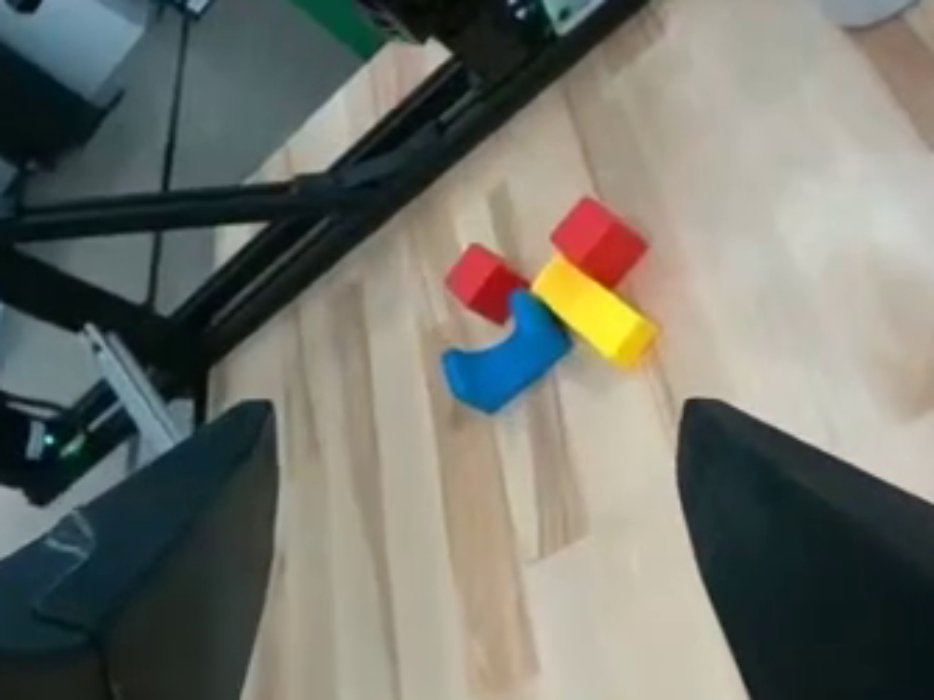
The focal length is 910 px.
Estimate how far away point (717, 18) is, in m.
0.482
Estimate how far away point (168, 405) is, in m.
0.730
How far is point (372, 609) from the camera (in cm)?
49.2
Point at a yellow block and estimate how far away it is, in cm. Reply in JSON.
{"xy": [620, 330], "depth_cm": 42.3}
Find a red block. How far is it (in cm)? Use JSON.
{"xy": [595, 238], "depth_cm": 44.3}
